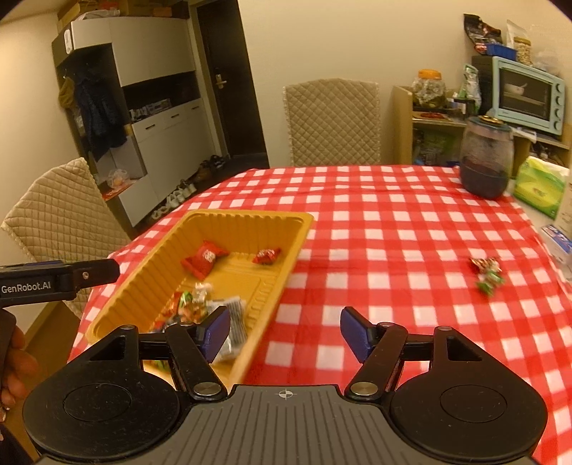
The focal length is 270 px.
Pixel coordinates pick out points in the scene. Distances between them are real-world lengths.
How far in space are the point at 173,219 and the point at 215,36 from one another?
306.1cm

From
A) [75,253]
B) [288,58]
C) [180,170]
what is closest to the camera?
[75,253]

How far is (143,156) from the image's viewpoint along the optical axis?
6.634ft

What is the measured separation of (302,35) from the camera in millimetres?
1037

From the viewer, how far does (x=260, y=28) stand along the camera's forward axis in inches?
41.31

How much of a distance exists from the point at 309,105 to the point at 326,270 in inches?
38.13

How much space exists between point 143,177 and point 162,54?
1330 mm

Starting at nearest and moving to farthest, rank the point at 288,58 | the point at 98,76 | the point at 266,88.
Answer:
the point at 288,58 < the point at 266,88 < the point at 98,76

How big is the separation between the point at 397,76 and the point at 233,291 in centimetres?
130.3

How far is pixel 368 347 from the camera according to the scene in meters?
0.09

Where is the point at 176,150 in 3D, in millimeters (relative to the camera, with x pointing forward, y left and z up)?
(2438, 1119, 986)

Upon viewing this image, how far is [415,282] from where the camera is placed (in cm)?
31.7

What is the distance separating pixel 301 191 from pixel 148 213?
6.681 ft

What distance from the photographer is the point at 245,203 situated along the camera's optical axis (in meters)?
0.55

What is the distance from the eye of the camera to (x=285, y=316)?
0.31 meters

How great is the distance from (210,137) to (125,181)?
1354mm

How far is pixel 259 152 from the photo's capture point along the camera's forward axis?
124.99 inches

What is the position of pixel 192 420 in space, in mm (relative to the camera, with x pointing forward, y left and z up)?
(45, 19, -36)

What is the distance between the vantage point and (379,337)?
9.4 cm

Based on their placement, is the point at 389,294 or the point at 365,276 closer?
the point at 389,294

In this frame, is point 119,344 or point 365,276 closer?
point 119,344

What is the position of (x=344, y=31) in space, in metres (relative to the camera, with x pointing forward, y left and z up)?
(0.976, -0.289, 1.061)

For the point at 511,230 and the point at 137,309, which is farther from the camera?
the point at 511,230
